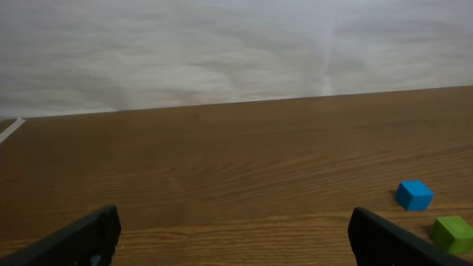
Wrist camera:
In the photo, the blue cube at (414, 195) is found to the right of the gripper.
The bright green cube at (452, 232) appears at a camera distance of 248 mm.
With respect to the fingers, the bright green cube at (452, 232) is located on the right.
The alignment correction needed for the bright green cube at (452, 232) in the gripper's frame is 223 mm to the right and 128 mm down.
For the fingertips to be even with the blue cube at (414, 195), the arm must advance 172 mm.
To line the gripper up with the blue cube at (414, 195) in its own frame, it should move 217 mm to the right and 125 mm down.
